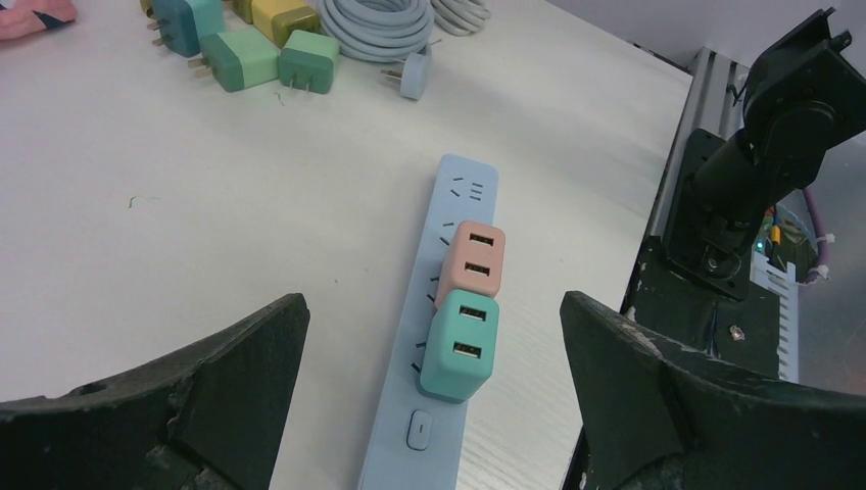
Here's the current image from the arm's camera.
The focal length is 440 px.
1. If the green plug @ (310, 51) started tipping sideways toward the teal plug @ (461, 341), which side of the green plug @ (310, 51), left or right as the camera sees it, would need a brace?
Right
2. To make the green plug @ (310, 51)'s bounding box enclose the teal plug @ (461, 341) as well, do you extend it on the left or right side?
Right
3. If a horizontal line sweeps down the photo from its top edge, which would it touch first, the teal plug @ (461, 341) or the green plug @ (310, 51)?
The green plug
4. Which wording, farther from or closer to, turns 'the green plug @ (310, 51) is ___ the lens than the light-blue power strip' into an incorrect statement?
Closer to
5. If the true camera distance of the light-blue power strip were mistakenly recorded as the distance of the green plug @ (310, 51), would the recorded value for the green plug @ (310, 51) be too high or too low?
Too low
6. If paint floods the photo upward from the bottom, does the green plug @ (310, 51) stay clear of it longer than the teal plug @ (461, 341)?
Yes
